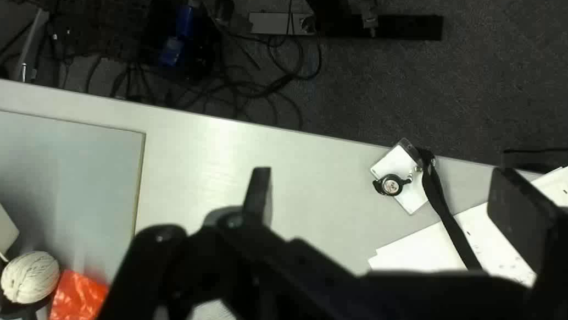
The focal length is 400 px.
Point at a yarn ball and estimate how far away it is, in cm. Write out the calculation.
Pixel: (31, 271)
Edge pixels: (21, 256), (39, 300)
Size in the image = √((39 − 21)² + (300 − 256)²) = 48 px
Physical size ≈ 7.7 cm
Distance from the camera = focal length × physical size ÷ size in the image = 400 × 7.7 ÷ 48 = 64.2 cm
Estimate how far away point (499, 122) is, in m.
1.226
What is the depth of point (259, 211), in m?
0.125
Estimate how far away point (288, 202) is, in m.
0.606
